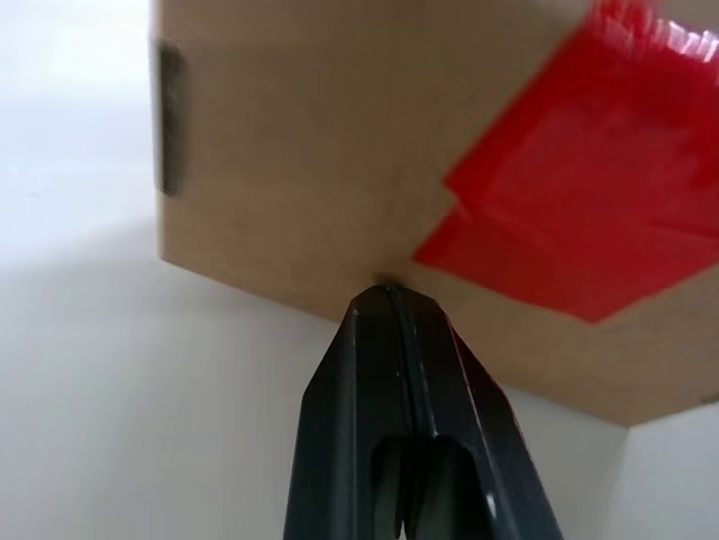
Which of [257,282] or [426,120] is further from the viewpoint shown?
[257,282]

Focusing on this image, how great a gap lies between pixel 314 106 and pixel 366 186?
15mm

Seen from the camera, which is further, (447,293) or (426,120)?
(447,293)

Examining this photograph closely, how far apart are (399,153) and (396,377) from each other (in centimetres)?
3.3

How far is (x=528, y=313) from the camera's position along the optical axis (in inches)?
3.47

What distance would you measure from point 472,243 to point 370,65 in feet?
0.11

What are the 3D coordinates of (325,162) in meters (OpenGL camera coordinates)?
(-0.005, 0.017, -0.069)

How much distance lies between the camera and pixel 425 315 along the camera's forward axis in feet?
0.24

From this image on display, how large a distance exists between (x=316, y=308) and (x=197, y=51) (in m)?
0.06

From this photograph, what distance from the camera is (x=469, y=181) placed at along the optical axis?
0.07 metres

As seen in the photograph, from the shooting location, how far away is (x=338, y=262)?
0.09 m

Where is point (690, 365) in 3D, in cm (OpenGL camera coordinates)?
(6.7, -1.9, -8.9)

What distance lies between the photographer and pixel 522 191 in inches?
2.63

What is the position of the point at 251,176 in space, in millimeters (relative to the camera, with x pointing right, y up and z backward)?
(-18, 16, -74)

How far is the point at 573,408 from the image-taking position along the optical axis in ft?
0.41

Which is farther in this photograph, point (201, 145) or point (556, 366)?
point (556, 366)

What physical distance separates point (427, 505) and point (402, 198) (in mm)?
46

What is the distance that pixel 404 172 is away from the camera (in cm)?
6.8

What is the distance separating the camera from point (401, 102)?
60 mm

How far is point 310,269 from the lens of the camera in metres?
0.09
